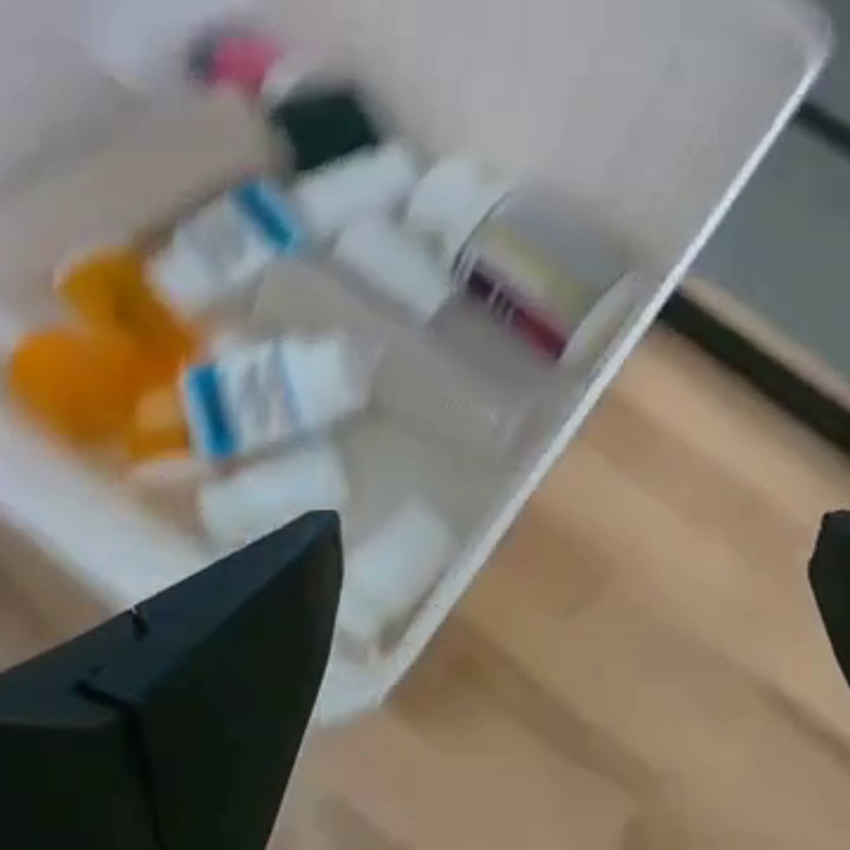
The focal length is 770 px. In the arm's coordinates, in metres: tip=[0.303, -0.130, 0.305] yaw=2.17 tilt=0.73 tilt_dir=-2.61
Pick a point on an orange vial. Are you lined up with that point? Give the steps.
Orange vial: at (93, 376)
Going straight down, the gripper lands at: (510, 680)
Gap right in the image ~ -0.213 m
Gap up in the image ~ 0.141 m
Image right, in the arm's axes = (cos(yaw), sin(yaw)) = (cos(2.17), sin(2.17)) = (-0.564, 0.826)
Image up, in the arm's axes = (-sin(yaw), cos(yaw)) = (-0.826, -0.564)
Move = gap right * image right + gap up * image up = -0.213 * (-0.564, 0.826) + 0.141 * (-0.826, -0.564) = (0.004, -0.255) m
Goal = tip + move = (0.303, -0.130) + (0.004, -0.255) = (0.307, -0.385) m
Distance to move = sqrt(0.004**2 + (-0.255)**2) = 0.255 m
Lined up (within 0.02 m)? 0.255 >= 0.02, so no
